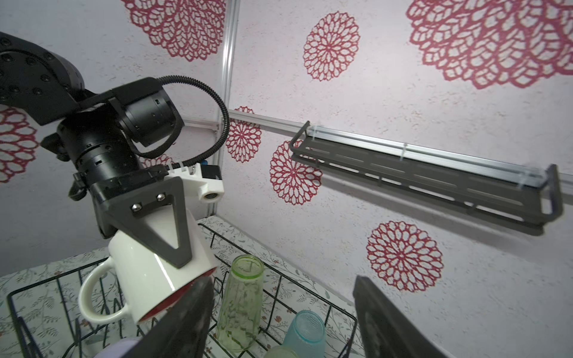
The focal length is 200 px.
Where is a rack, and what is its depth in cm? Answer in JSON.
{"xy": [110, 332], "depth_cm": 37.9}
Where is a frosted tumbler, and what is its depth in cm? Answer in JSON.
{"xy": [305, 339], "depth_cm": 30.6}
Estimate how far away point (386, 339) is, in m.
0.07
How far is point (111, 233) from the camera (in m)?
0.21
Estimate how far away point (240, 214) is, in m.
0.84
